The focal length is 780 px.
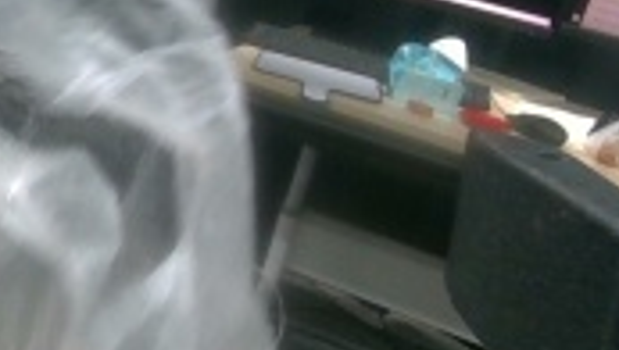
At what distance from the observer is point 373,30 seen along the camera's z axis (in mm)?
1610

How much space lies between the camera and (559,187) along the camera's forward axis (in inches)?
3.74

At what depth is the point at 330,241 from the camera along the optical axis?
5.481ft

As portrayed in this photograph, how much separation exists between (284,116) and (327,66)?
0.962ft

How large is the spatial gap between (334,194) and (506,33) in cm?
44.8

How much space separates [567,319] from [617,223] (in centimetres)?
1.3

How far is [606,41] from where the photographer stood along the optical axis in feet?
4.733

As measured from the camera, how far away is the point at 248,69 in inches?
47.15

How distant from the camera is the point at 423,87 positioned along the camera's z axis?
4.095ft

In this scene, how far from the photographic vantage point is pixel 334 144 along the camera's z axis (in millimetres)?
1047

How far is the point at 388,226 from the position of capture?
1.648 meters

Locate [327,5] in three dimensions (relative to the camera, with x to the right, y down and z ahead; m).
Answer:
(0.031, -0.357, 1.662)

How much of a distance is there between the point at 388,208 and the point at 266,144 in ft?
0.917

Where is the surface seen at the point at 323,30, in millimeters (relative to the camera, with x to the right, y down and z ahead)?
(24, -306, 1671)

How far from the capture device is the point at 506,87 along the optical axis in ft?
4.967

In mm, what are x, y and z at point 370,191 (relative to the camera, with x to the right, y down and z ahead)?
(115, 32, 1630)
